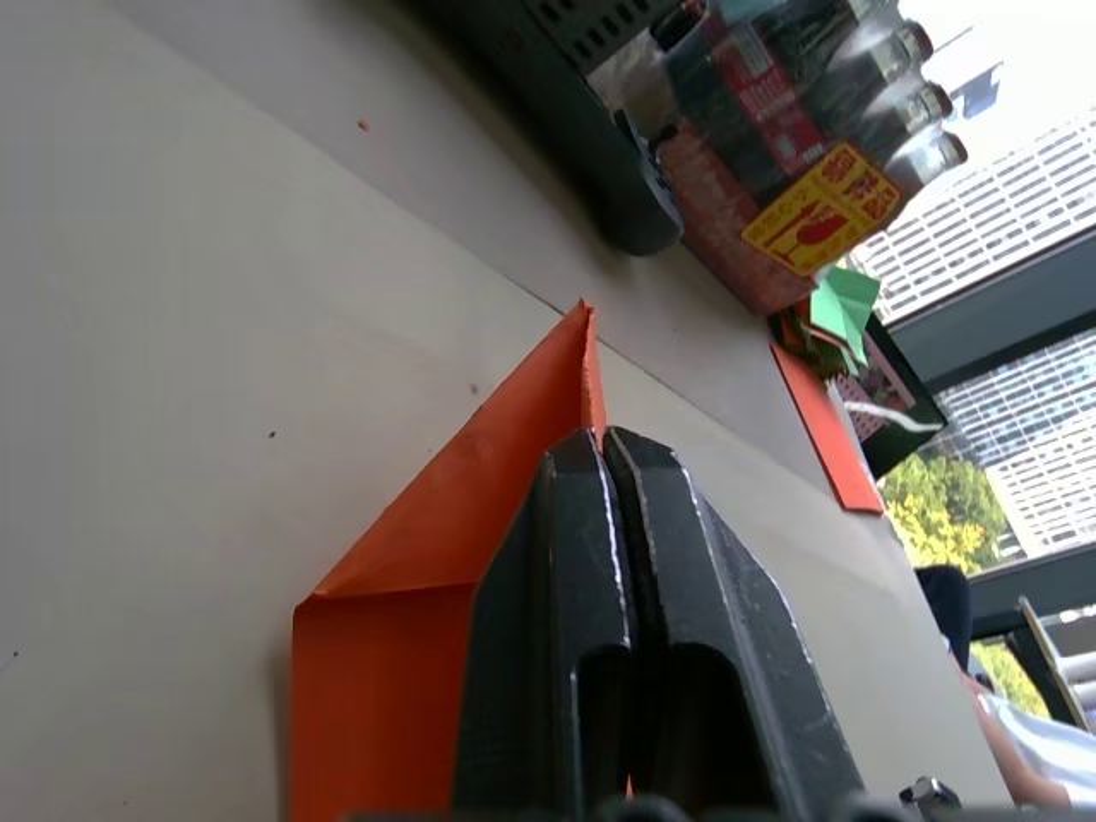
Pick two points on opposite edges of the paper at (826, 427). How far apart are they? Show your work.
Physical size ≈ 14.3 cm
Edges: (797, 359), (863, 511)
Apparent size = sqrt((863 - 797)^2 + (511 - 359)^2) = 166 px
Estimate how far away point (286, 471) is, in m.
0.123
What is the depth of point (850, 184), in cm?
43.1
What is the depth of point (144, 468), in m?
0.103
